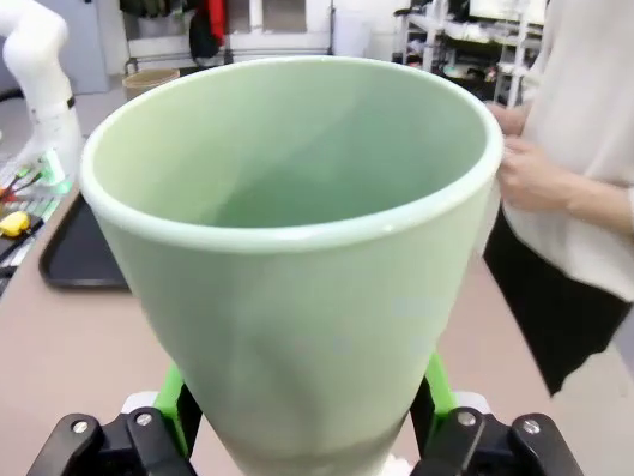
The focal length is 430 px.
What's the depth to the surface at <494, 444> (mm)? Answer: 90 millimetres
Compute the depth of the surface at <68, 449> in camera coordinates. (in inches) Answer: 3.2 inches
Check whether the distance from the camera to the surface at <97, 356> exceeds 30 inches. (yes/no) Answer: No
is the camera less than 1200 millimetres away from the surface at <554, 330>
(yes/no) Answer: Yes
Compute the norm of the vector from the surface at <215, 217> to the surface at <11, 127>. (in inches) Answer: 158.9 inches
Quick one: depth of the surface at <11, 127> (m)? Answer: 3.031 metres
